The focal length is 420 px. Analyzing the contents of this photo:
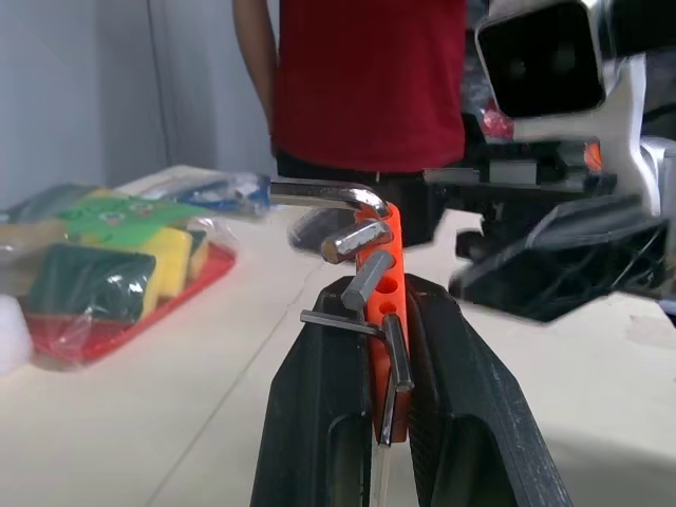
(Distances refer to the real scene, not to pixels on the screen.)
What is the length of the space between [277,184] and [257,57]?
833mm

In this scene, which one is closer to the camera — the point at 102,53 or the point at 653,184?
the point at 653,184

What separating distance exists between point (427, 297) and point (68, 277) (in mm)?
332

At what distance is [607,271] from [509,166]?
57mm

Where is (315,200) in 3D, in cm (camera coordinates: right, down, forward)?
(-0.5, -1.3, 9.4)

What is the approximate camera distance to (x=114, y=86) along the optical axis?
855mm

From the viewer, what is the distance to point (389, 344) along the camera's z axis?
7.1 centimetres

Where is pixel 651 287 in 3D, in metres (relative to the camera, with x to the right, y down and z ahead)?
(0.102, 0.010, 0.135)

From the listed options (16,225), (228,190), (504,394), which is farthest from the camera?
(228,190)

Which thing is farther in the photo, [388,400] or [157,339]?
[157,339]

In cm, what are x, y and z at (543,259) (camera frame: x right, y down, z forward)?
(5.3, 0.0, 10.9)

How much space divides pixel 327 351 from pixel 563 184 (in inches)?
4.51

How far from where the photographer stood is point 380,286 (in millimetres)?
82

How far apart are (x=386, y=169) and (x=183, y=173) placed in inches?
14.93

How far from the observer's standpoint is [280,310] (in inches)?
15.73

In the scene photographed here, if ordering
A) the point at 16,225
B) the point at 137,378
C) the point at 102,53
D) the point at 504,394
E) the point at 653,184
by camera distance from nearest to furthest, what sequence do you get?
the point at 504,394
the point at 653,184
the point at 137,378
the point at 16,225
the point at 102,53

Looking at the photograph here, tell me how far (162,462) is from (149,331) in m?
0.133

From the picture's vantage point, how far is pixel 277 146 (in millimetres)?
862

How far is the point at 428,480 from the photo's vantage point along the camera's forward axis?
6.6cm

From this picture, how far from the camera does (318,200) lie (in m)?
0.094

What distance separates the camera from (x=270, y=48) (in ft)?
2.721

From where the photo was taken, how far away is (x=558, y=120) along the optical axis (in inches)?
5.66

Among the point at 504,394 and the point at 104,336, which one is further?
the point at 104,336
